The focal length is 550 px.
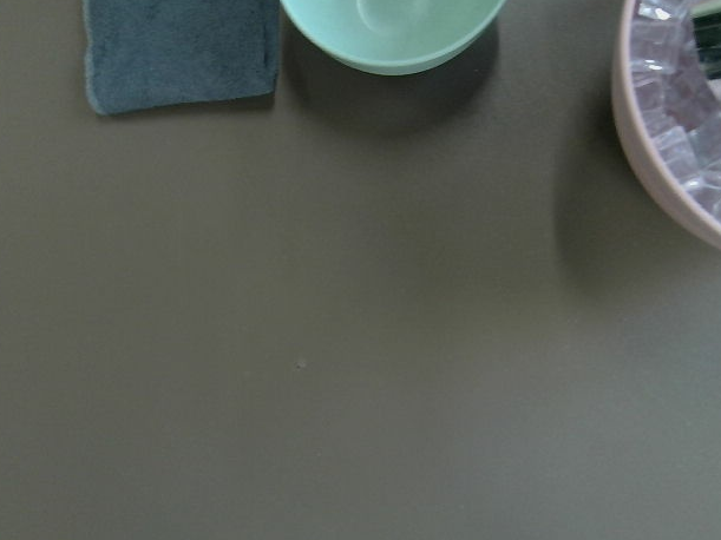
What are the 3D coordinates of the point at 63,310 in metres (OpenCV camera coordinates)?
(-0.196, 0.027, 0.359)

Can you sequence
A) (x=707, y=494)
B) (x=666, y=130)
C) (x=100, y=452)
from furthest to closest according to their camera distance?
(x=100, y=452) → (x=707, y=494) → (x=666, y=130)

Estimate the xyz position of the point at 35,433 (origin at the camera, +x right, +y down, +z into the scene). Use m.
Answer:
(-0.212, 0.107, 0.357)

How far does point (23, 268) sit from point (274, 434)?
20.2 cm

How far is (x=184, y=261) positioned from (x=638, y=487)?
30.4cm

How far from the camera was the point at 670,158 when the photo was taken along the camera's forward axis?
10.79 inches

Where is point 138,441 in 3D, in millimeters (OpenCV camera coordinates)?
(-141, 109, 348)

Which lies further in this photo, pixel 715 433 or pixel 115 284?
pixel 115 284

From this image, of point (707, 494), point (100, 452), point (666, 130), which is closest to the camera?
point (666, 130)

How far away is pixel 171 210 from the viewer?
0.353m

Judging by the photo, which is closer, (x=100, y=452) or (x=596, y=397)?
(x=596, y=397)

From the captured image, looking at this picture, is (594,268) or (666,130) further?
(594,268)

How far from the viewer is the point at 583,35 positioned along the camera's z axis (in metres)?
0.324

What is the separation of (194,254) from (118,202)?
6.3 centimetres

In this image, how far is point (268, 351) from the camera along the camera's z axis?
0.340 meters

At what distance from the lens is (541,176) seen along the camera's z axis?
324 mm

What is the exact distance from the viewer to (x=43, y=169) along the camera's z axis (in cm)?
36.6

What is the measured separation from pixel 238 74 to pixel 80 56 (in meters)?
0.113

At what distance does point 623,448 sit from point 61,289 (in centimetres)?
36.2

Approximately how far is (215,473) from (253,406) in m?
0.048

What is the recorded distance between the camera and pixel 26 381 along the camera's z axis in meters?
0.360

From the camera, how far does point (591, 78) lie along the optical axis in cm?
32.2

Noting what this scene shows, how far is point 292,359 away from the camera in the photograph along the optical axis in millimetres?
338
